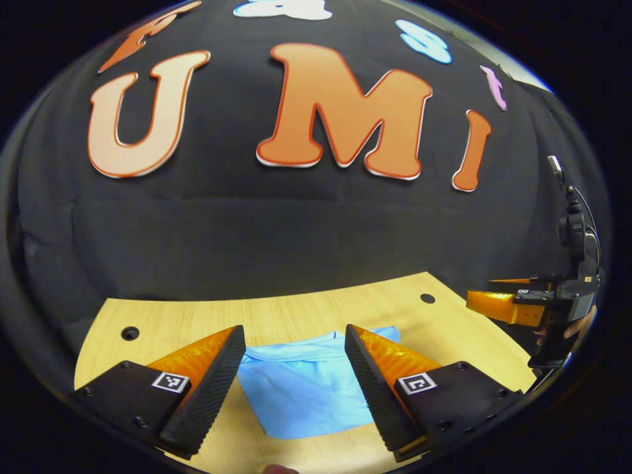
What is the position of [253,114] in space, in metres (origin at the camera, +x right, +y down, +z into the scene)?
(-0.102, -0.243, 0.295)

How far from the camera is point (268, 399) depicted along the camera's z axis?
0.25 metres

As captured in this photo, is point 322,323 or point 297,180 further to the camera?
point 322,323

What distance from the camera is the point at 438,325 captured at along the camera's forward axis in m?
0.47

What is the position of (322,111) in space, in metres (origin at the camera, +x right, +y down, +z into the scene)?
(0.018, -0.257, 0.318)

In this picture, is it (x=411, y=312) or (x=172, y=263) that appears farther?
(x=411, y=312)

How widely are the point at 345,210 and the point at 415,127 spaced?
275 millimetres

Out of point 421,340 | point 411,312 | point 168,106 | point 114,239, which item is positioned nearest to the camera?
point 168,106

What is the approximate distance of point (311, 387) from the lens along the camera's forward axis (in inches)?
11.31

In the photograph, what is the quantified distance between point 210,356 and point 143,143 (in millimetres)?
414

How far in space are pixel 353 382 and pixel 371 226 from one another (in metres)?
0.38

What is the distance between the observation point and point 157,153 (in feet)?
0.91

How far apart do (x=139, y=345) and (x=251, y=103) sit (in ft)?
2.00

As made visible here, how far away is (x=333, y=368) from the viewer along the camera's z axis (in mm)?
327

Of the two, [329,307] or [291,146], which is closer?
[291,146]

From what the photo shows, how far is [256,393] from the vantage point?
0.26 meters

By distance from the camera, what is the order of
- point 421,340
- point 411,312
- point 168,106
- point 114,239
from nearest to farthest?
point 168,106 < point 114,239 < point 421,340 < point 411,312

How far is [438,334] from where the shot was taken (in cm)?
43.7

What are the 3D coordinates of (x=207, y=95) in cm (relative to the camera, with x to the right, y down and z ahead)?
(-18.0, -28.6, 25.0)

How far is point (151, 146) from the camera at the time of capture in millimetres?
264

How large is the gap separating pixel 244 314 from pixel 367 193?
0.44 m

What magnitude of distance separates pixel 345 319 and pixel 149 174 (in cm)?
58.1

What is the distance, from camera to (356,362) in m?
0.11
